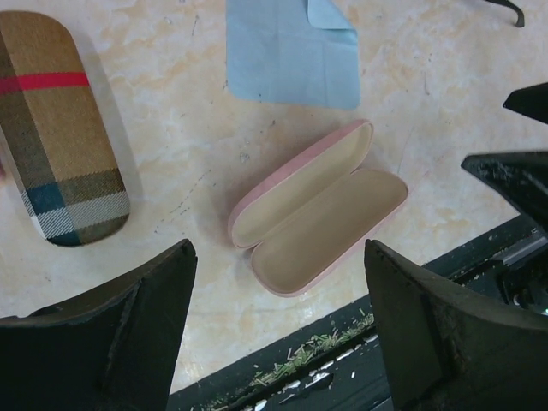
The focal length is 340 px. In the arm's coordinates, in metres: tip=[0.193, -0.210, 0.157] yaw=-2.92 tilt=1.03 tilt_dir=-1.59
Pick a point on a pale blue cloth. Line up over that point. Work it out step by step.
Pale blue cloth: pixel (292, 49)
Where the gripper would land: (219, 247)
Offset right in the image ≈ 0.064 m
Offset up in the image ≈ 0.188 m
Image right, in the arm's axes = (cos(yaw), sin(yaw)) = (cos(-2.92), sin(-2.92)) = (-0.976, -0.220)
Image up, in the arm's axes = (-sin(yaw), cos(yaw)) = (0.220, -0.976)
Move = offset right × image right + offset up × image up = 0.064 × (-0.976, -0.220) + 0.188 × (0.220, -0.976) = (-0.021, -0.198) m
Goal = tip + move = (0.193, -0.210) + (-0.021, -0.198) = (0.172, -0.408) m
Distance to move = √((-0.021)² + (-0.198)²) = 0.199 m
Lined up to begin with (within 0.02 m)? 0.199 ≥ 0.02, so no
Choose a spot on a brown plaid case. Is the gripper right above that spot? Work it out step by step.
Brown plaid case: pixel (69, 181)
Where the gripper would land: (219, 247)
Offset right in the image ≈ -0.107 m
Offset up in the image ≈ 0.041 m
Image right, in the arm's axes = (cos(yaw), sin(yaw)) = (cos(-2.92), sin(-2.92)) = (-0.976, -0.220)
Image up, in the arm's axes = (-sin(yaw), cos(yaw)) = (0.220, -0.976)
Move = offset right × image right + offset up × image up = -0.107 × (-0.976, -0.220) + 0.041 × (0.220, -0.976) = (0.113, -0.016) m
Goal = tip + move = (0.193, -0.210) + (0.113, -0.016) = (0.306, -0.226) m
Distance to move = √(0.113² + (-0.016)²) = 0.114 m
Lined up (within 0.02 m)? 0.114 ≥ 0.02, so no
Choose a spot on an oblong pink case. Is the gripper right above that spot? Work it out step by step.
Oblong pink case: pixel (318, 205)
Where the gripper would land: (219, 247)
Offset right in the image ≈ 0.093 m
Offset up in the image ≈ 0.039 m
Image right, in the arm's axes = (cos(yaw), sin(yaw)) = (cos(-2.92), sin(-2.92)) = (-0.976, -0.220)
Image up, in the arm's axes = (-sin(yaw), cos(yaw)) = (0.220, -0.976)
Move = offset right × image right + offset up × image up = 0.093 × (-0.976, -0.220) + 0.039 × (0.220, -0.976) = (-0.082, -0.059) m
Goal = tip + move = (0.193, -0.210) + (-0.082, -0.059) = (0.111, -0.269) m
Distance to move = √((-0.082)² + (-0.059)²) = 0.101 m
Lined up (within 0.02 m)? 0.101 ≥ 0.02, so no
